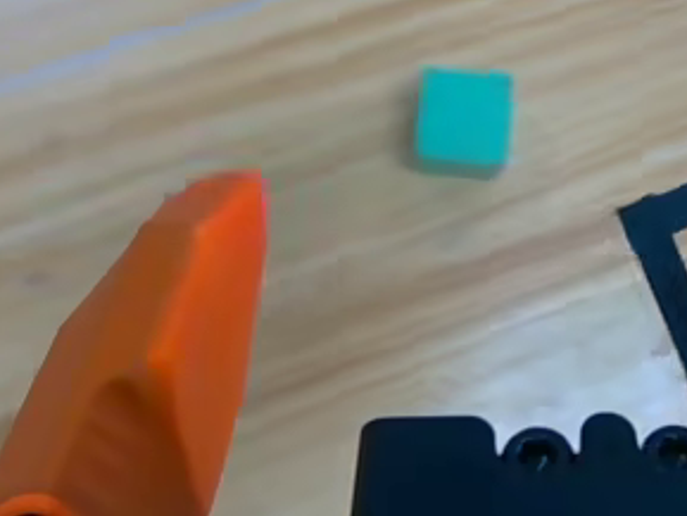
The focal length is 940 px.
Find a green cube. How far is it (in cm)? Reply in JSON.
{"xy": [467, 105], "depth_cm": 40.4}
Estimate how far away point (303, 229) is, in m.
0.427
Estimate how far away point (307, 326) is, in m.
0.419
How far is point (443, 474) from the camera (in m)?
0.076
